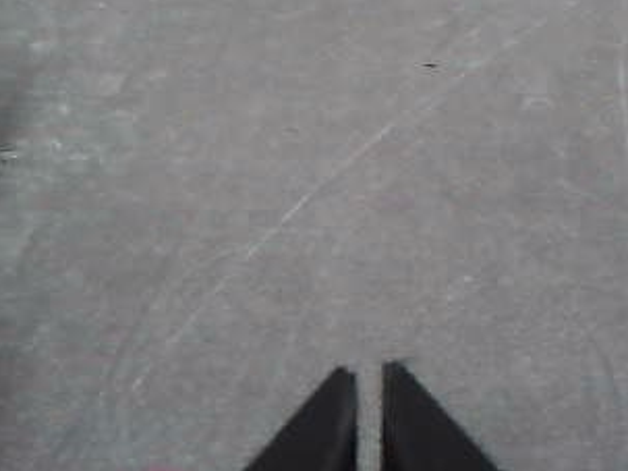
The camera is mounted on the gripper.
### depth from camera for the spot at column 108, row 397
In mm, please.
I'd say 279 millimetres.

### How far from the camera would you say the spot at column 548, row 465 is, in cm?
About 26.2 centimetres.

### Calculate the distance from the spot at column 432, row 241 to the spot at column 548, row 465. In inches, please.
I get 4.0 inches.

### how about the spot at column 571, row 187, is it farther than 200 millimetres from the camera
yes

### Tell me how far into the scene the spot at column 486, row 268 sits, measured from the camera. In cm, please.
It's 32.8 centimetres away.

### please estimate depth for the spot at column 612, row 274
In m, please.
That's 0.326 metres.

